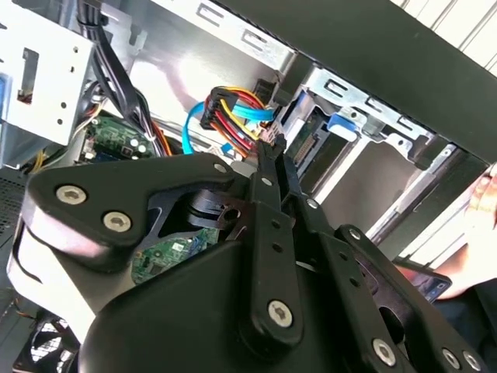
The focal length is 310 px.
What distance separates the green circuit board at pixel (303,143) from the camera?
19.5 cm from the camera.

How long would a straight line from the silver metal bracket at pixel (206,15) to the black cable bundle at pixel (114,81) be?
8.7 cm

